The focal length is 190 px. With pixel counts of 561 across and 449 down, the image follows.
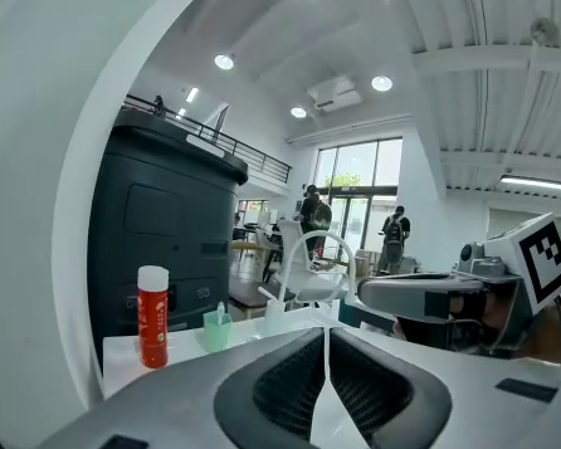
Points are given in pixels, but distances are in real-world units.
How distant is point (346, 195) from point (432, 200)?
2.619 meters

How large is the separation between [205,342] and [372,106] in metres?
6.254

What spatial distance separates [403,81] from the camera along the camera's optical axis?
1375mm

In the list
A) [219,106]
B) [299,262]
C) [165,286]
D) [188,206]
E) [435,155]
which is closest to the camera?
[165,286]

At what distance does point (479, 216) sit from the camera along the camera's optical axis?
2812 millimetres

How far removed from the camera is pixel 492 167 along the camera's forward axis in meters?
1.802

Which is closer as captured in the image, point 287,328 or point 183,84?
point 287,328

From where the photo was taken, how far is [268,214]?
6697mm

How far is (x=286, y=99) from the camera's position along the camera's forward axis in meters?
5.819

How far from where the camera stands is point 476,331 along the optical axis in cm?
8.7

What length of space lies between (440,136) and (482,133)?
1.972ft

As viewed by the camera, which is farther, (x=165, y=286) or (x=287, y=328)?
(x=287, y=328)

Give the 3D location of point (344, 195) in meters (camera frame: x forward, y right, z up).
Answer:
(5.846, 2.018, 0.958)

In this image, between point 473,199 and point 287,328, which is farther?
point 473,199

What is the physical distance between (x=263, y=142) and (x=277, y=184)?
1537 millimetres

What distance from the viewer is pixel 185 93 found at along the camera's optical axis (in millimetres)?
4923

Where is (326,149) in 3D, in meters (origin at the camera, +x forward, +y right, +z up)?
(6.591, 1.603, 2.797)

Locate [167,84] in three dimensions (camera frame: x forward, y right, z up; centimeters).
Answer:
(435.9, -319.2, 374.3)

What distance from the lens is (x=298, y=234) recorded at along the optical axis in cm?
124.6

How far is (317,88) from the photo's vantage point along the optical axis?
474.7cm

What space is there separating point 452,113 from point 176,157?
2.739 meters

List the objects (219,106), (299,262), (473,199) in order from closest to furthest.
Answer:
(299,262)
(473,199)
(219,106)

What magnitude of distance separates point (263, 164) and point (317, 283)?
19.461 feet
